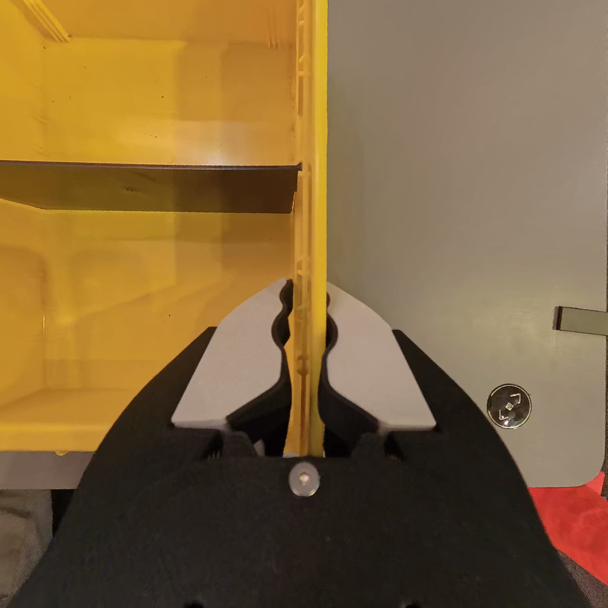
What distance separates the surface at (281, 276) from the camera? Tell me briefly.
Maybe 7.6 inches.
Which is closer: the surface at (410, 343), the surface at (293, 34)? Tell me briefly.
Going with the surface at (410, 343).
Measure the straight-line distance from the surface at (536, 153) to the surface at (410, 343). Tell me briefly.
Straight line: 8.8 inches.
Please tell me the depth of the surface at (81, 328) as seen from the camera. Tell me briefly.
Looks like 7.5 inches.
What's the range from the camera to the surface at (158, 234)? Answer in a sentence.
It's about 7.6 inches away.
So is the surface at (536, 153) further from the camera than 4.4 inches, would you say? (yes/no)
yes
what's the real distance the surface at (158, 234) to the surface at (293, 34)
Tell me briefly.
Approximately 6.9 inches.
In three-dimensional space, how far apart are the surface at (81, 328) and the surface at (281, 276)? Answer in a sentence.
That's roughly 6.1 inches.
